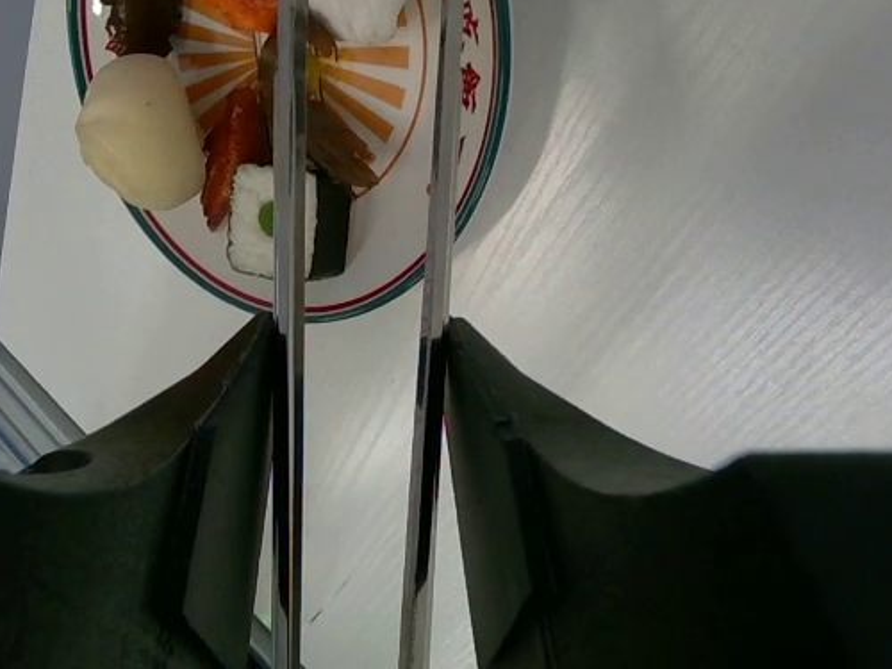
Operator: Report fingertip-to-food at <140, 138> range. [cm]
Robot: 13.7 cm
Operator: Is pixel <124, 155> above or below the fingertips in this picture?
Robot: above
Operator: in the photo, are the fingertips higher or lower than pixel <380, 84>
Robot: lower
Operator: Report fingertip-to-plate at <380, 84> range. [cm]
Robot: 11.7 cm
